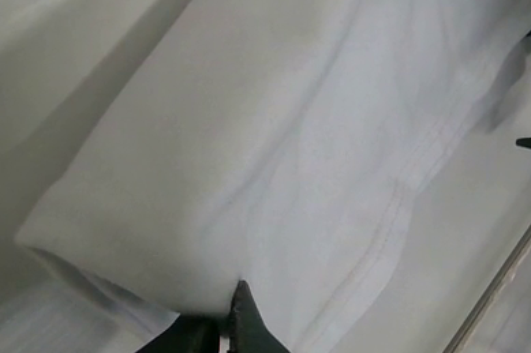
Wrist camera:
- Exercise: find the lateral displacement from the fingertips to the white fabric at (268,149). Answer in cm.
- Right 1.3 cm
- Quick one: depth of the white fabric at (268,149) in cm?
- About 16.8 cm
